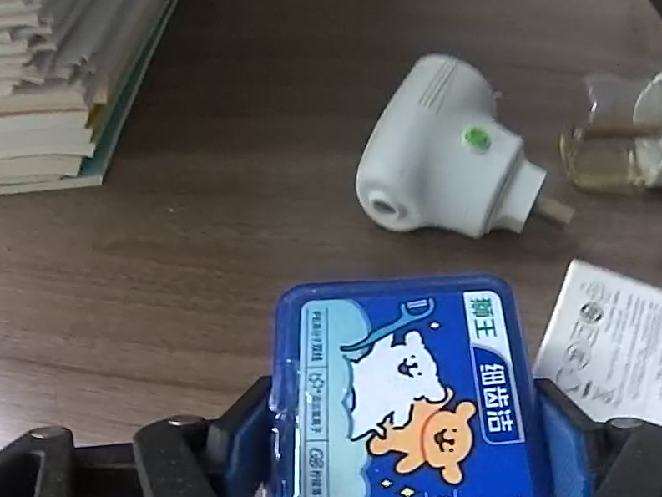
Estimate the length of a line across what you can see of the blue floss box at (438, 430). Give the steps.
Actual span: about 5.4 cm
Endpoints: (276, 430), (542, 431)
Span in the image = sqrt((542 - 276)^2 + (431 - 430)^2) = 266 px
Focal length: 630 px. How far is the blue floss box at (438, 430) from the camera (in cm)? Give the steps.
Distance from the camera = focal length * actual span / span in the image = 630 * 5.4 / 266 = 12.8 cm
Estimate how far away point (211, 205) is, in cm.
24.8
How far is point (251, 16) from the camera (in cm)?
35.9
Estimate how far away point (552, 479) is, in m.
0.117
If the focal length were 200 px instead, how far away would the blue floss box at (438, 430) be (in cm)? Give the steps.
Distance from the camera = focal length * actual span / span in the image = 200 * 5.4 / 266 = 4.1 cm
